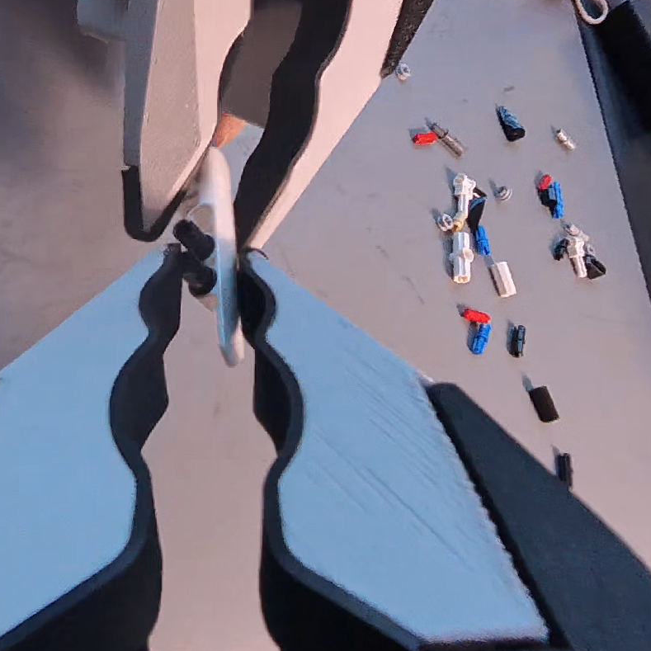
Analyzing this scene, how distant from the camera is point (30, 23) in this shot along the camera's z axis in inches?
7.97

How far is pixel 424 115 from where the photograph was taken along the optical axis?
1.149 ft

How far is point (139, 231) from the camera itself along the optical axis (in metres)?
0.142

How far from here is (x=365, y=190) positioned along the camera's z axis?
0.972ft

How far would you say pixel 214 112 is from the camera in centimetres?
13.8

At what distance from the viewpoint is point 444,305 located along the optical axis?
0.308m
